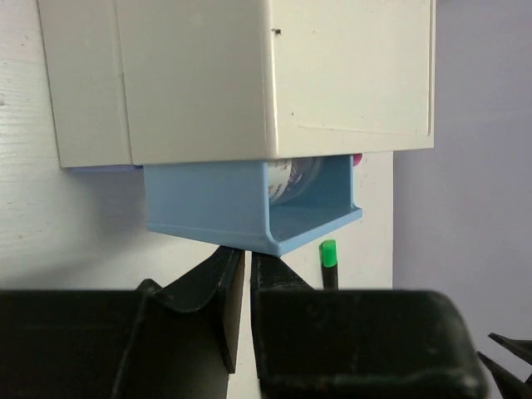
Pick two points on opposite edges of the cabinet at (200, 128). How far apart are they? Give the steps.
True size: about 26.8 cm
Opposite edges: (56, 128), (433, 128)
Size in the image = 433 - 56 = 377 px
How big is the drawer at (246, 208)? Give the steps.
True size: about 10.1 cm
Opposite edges: (147, 214), (353, 203)
Size in the image = sqrt((353 - 147)^2 + (214 - 203)^2) = 206 px
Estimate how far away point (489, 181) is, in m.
0.656
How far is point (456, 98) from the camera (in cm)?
67.8
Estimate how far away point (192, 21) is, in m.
0.107
